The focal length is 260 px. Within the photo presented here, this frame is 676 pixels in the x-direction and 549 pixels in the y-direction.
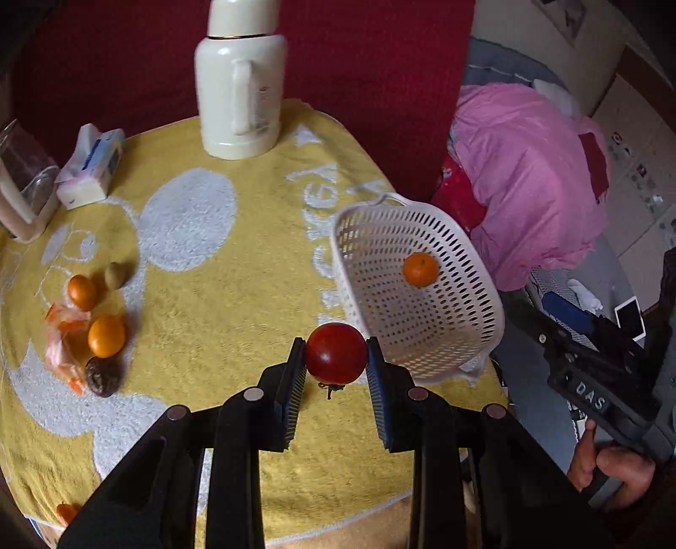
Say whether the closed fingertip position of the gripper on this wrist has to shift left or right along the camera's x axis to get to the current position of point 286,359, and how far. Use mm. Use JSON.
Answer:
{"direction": "left", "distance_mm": 45}

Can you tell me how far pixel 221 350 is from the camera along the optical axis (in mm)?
219

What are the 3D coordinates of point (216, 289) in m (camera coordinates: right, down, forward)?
(-0.120, 0.011, 0.242)

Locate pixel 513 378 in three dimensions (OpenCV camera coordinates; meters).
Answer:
(0.835, 0.467, 0.939)

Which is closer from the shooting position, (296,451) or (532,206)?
(296,451)

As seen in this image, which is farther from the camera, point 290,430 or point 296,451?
point 296,451

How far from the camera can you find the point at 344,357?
4.36 inches

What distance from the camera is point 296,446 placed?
7.62 inches

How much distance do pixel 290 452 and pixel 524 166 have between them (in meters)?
1.10

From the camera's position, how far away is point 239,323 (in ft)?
0.77

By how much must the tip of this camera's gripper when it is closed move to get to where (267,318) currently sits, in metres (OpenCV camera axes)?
(-0.065, 0.004, 0.112)

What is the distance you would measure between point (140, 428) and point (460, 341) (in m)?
0.33

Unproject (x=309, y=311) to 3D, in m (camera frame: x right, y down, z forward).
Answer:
(-0.025, 0.032, 0.255)

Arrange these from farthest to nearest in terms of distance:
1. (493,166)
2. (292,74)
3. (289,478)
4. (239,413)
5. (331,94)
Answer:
(493,166), (331,94), (292,74), (289,478), (239,413)

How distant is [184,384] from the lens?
7.72 inches

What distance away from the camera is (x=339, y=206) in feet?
1.04

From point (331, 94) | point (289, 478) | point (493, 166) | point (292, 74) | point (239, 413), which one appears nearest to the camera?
point (239, 413)

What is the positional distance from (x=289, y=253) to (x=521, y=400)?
49.34 inches

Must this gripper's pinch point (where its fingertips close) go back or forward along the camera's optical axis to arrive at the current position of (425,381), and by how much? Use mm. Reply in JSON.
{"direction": "forward", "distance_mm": 41}

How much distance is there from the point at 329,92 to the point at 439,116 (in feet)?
1.61

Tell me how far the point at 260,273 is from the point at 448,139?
44.40 inches

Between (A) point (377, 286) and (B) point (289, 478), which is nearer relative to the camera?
(B) point (289, 478)

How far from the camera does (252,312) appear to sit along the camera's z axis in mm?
241

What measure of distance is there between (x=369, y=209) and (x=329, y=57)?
0.74m

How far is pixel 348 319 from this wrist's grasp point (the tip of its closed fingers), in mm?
123

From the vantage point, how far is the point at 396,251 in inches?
11.43

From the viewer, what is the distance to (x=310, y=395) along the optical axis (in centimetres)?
21.7
